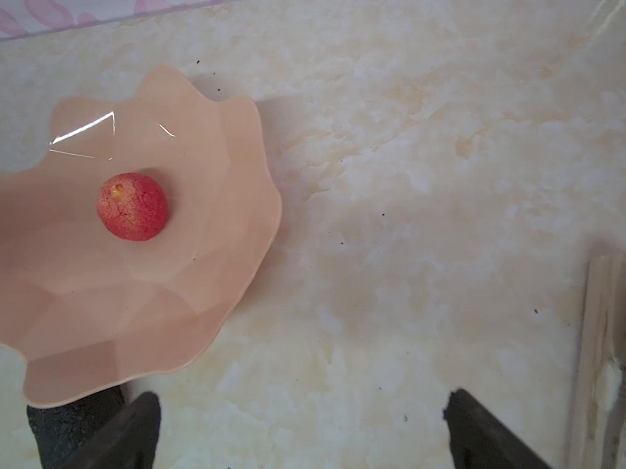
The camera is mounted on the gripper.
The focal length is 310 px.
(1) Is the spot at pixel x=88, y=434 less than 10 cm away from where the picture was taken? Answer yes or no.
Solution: no
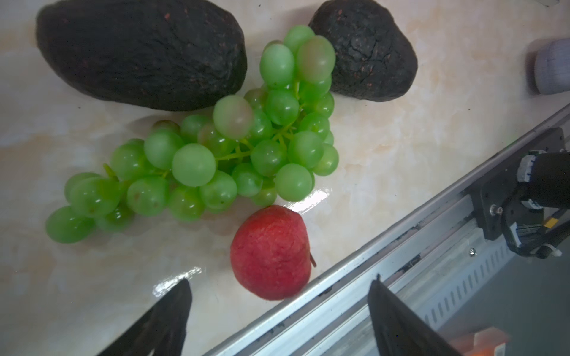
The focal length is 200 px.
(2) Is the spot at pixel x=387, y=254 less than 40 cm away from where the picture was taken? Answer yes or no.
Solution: yes
